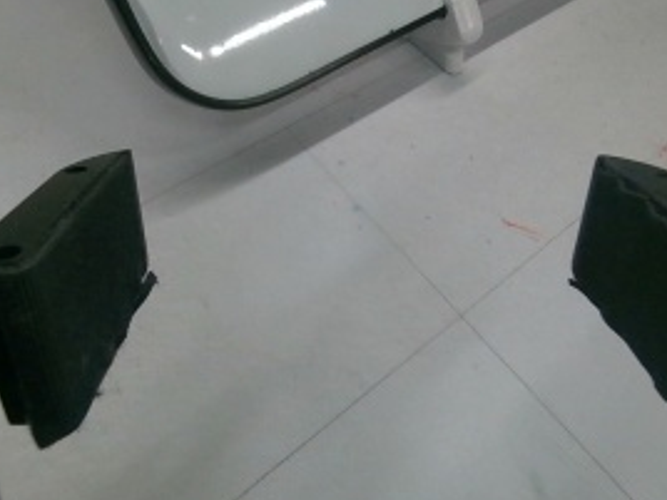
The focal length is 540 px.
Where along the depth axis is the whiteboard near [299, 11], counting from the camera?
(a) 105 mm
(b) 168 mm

(b)

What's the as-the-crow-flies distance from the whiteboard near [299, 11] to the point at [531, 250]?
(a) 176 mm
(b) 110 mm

(b)

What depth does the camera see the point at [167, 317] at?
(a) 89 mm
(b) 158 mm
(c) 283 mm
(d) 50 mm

(b)

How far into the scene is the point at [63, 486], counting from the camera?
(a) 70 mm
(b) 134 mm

(b)

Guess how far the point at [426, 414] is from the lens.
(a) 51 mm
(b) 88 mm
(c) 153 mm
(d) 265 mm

(c)

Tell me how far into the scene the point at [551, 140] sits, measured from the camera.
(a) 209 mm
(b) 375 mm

(a)

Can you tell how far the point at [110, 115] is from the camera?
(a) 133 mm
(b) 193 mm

(b)

